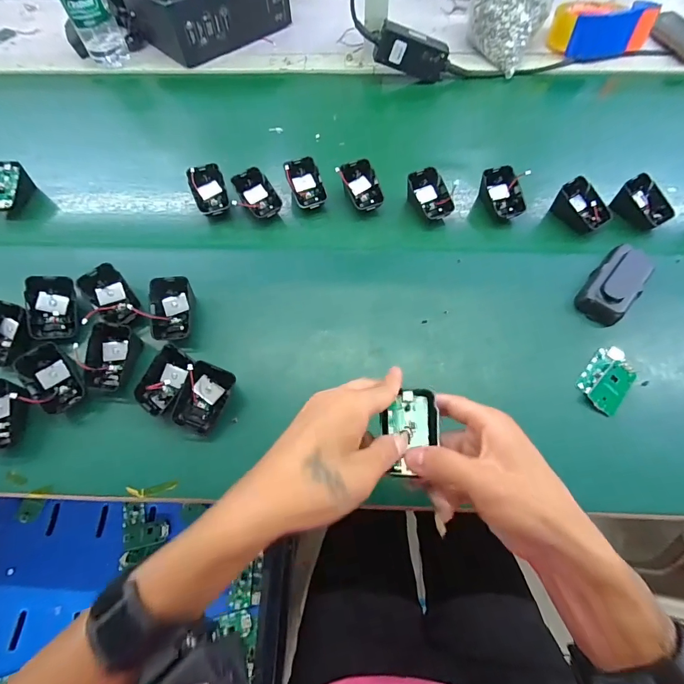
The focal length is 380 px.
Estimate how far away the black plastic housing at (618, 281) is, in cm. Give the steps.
Edges: (642, 251), (589, 319)
Actual span: about 9.9 cm
Span in the image = sqrt((642 - 589)^2 + (319 - 251)^2) = 86 px
Distance from the camera = focal length * actual span / span in the image = 380 * 9.9 / 86 = 43.7 cm
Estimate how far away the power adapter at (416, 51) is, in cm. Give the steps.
Edges: (378, 39), (446, 67)
Actual span: about 11.9 cm
Span in the image = sqrt((446 - 378)^2 + (67 - 39)^2) = 74 px
Distance from the camera = focal length * actual span / span in the image = 380 * 11.9 / 74 = 61.1 cm
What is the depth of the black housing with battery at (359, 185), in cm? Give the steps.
Edges: (351, 162), (373, 211)
Actual span: about 7.2 cm
Span in the image = sqrt((373 - 351)^2 + (211 - 162)^2) = 54 px
Distance from the camera = focal length * actual span / span in the image = 380 * 7.2 / 54 = 50.7 cm
